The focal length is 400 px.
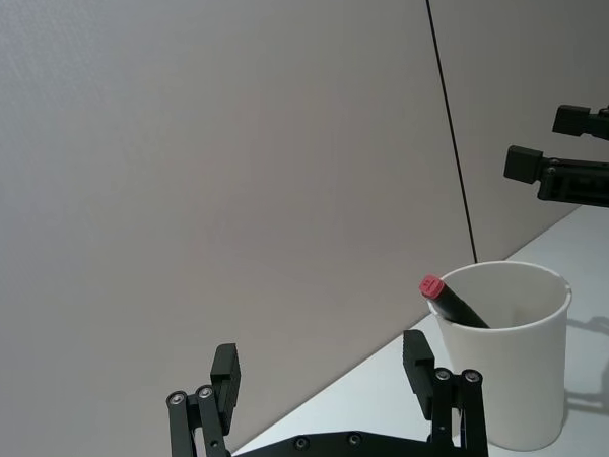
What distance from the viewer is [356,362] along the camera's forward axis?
0.411 metres

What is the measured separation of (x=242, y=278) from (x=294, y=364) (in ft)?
0.329

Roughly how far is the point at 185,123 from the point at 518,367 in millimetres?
277

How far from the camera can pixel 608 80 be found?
0.589 metres

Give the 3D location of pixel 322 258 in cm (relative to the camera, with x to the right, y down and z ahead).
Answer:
(1.6, 2.8, 37.3)

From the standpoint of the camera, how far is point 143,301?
0.297 m

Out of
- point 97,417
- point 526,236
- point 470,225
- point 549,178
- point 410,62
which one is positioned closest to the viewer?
point 549,178

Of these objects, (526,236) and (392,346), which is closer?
(392,346)

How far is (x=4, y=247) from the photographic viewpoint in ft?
0.818

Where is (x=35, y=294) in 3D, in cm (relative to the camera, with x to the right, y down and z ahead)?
(-17.6, 4.3, 26.1)

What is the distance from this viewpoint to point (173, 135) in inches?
11.52

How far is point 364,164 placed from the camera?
384 mm

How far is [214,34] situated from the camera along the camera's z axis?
11.72 inches

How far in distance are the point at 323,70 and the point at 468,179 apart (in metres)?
0.223

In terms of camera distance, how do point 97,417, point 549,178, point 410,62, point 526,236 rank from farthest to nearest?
point 526,236, point 410,62, point 97,417, point 549,178

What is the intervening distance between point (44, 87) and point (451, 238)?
1.331ft

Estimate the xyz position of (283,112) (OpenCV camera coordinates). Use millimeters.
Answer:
(-18, -98, 334)

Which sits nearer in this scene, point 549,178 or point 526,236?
point 549,178

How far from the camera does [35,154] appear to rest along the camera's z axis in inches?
9.89

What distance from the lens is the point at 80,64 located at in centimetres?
25.7

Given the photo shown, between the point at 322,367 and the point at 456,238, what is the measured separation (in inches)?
8.40

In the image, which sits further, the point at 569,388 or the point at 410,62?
the point at 410,62

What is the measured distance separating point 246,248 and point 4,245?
163 mm
